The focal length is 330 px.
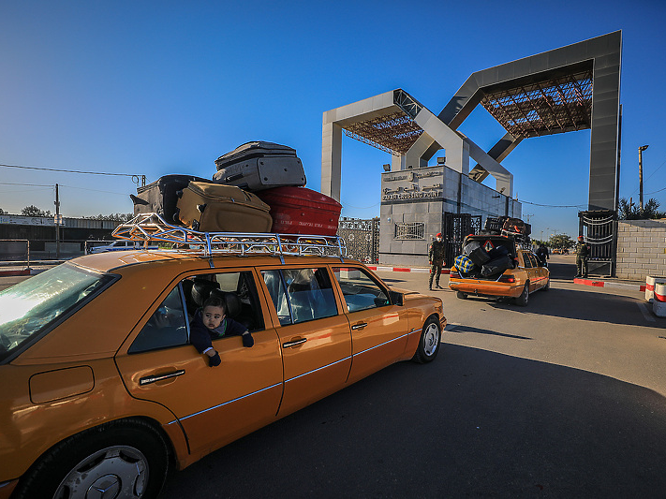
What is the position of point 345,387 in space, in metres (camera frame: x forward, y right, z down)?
(3.29, 0.12, 1.35)

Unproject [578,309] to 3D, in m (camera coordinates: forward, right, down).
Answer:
(8.69, 6.25, 1.53)

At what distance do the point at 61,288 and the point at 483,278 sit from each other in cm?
872

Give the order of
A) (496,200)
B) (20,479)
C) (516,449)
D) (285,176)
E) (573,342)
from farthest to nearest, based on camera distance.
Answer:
(496,200), (573,342), (285,176), (516,449), (20,479)

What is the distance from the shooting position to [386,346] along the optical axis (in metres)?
3.67

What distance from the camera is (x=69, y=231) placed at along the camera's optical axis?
1475 inches

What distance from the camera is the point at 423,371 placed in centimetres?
425

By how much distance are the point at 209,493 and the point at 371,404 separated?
1.68m

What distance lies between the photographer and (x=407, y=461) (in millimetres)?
2515

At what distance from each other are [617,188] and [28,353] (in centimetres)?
2178

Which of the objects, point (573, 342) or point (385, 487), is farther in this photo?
point (573, 342)

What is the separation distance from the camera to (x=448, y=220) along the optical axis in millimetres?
19638

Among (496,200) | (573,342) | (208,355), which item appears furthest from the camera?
(496,200)

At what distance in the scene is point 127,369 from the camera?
1.79m

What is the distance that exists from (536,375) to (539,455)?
6.03ft

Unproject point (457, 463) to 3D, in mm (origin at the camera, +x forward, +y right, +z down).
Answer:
(2507, 921, 1592)

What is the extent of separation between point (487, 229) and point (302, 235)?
548 inches

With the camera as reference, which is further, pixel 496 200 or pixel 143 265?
pixel 496 200

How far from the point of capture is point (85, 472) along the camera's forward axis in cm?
166

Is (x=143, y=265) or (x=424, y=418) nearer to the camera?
(x=143, y=265)

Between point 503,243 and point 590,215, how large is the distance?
10801 millimetres

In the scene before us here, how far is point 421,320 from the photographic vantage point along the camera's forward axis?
14.0 ft

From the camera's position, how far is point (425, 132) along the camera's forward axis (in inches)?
926
